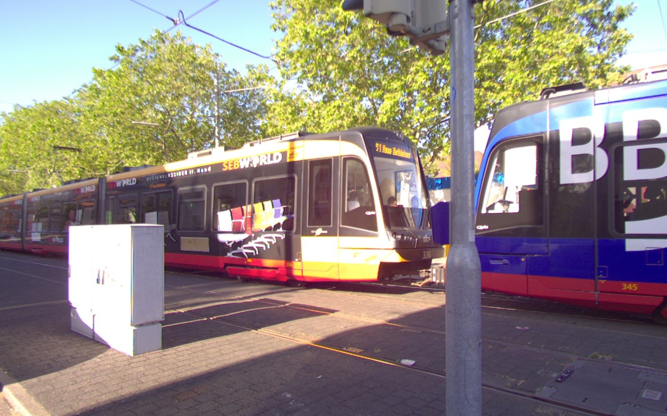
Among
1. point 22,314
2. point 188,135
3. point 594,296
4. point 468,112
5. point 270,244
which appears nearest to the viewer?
point 468,112

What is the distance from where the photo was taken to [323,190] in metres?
8.84

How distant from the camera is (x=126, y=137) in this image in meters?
28.9

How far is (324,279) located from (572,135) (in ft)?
16.6

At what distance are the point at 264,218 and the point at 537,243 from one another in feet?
18.8

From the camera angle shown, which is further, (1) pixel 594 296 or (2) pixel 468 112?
(1) pixel 594 296

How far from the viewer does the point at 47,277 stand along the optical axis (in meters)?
13.0

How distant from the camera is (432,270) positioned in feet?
28.0

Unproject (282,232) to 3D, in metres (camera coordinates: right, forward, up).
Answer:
(-1.11, 9.56, -0.52)

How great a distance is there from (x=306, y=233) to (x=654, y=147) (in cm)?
599

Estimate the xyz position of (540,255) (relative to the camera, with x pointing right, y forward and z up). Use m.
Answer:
(3.11, 6.43, -0.69)

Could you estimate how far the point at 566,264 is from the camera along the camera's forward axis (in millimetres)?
6201

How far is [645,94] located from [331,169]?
5.29 meters

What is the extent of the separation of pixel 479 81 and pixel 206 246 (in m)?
10.5

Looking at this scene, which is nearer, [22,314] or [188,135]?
[22,314]

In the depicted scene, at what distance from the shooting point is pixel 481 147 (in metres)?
1.91

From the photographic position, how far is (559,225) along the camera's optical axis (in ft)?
20.5

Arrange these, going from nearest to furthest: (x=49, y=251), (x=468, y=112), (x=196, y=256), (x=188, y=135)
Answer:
(x=468, y=112)
(x=196, y=256)
(x=49, y=251)
(x=188, y=135)

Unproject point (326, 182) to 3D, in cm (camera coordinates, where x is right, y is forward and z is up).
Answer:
(-15, 881, 50)

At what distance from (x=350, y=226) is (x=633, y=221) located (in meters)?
4.53

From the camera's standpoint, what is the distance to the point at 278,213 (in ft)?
31.8

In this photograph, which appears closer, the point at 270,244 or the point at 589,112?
the point at 589,112

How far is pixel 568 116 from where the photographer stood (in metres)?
6.24
